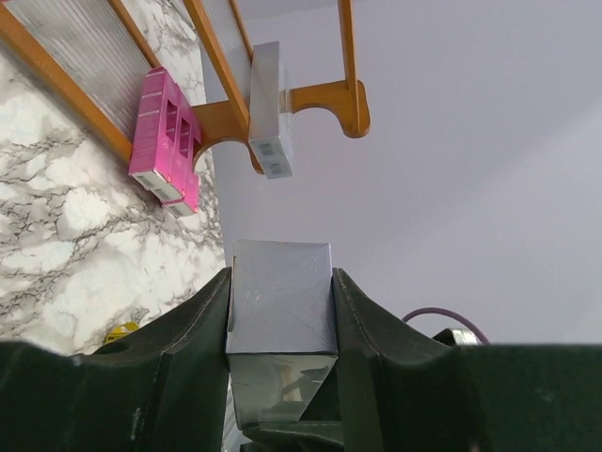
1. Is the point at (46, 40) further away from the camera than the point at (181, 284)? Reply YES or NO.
NO.
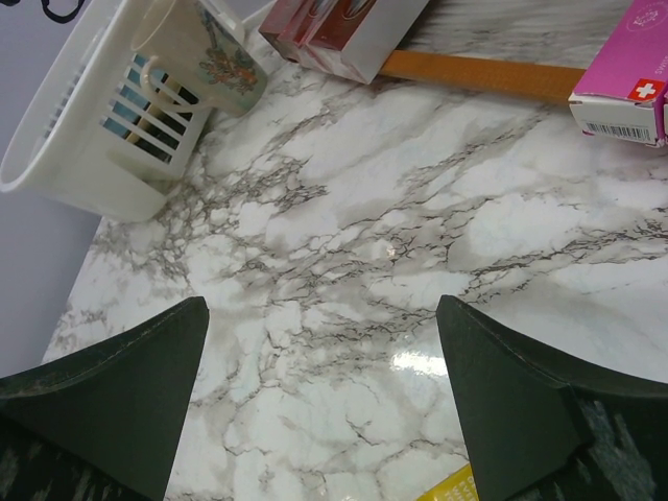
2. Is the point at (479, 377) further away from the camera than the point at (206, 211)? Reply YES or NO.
NO.
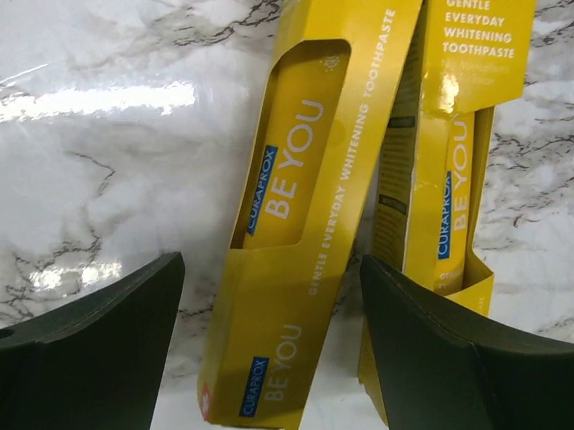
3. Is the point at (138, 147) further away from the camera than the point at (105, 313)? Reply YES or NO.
YES.
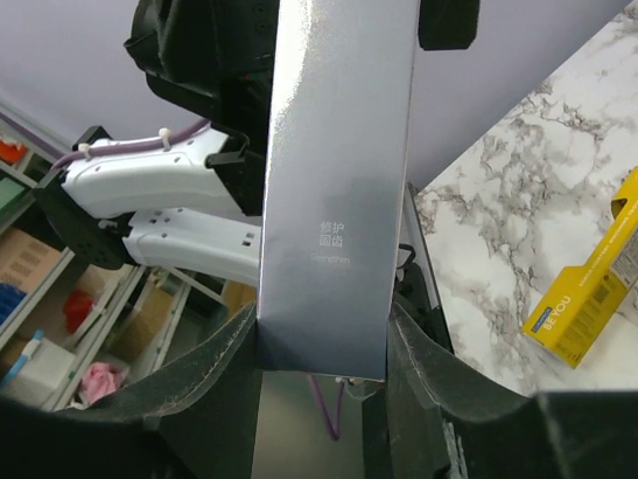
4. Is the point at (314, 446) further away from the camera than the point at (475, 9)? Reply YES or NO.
YES.
